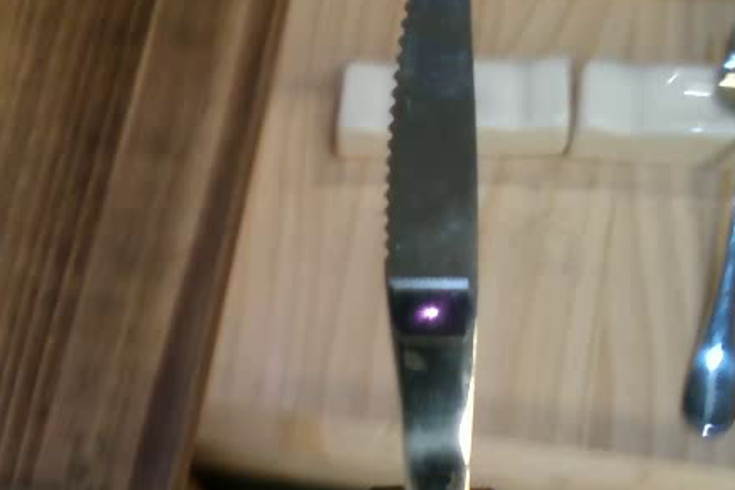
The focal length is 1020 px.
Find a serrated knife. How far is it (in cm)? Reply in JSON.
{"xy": [433, 218], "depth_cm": 14.7}
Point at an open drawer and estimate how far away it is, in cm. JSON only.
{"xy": [556, 301], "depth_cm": 45.6}
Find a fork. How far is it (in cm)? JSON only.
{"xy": [713, 362], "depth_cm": 43.4}
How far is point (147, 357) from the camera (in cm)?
35.5
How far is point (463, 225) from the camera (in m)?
0.146
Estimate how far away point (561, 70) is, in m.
0.474
